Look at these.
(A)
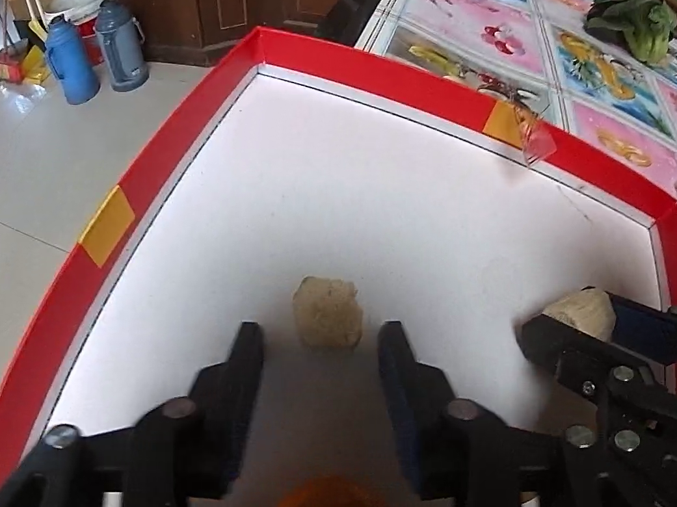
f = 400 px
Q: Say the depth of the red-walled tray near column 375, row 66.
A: roughly 18.1 centimetres
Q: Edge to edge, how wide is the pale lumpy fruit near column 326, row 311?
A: roughly 2.2 centimetres
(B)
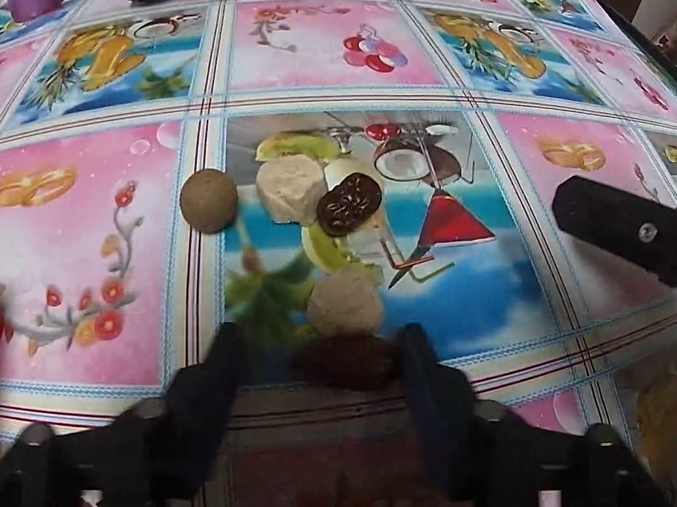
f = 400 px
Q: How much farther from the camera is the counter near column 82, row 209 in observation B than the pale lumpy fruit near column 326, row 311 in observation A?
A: 3.0 centimetres
